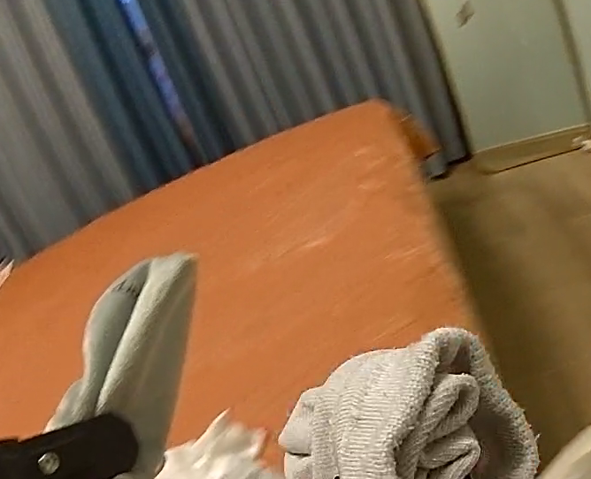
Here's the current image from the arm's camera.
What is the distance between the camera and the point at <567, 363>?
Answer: 1040 millimetres
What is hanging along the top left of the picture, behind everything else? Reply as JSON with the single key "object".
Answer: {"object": "curtains"}
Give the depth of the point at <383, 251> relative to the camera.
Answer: 742 millimetres
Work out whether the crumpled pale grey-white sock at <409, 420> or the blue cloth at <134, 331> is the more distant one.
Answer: the blue cloth
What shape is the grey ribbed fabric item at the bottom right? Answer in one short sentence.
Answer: It is a rounded, rolled-up bundle.
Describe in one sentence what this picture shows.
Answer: A tilted view of a room shows a bed with an orange cover, blue and grey curtains behind it, and pale grey sock-like fabric items in the foreground beside a black gripper part.
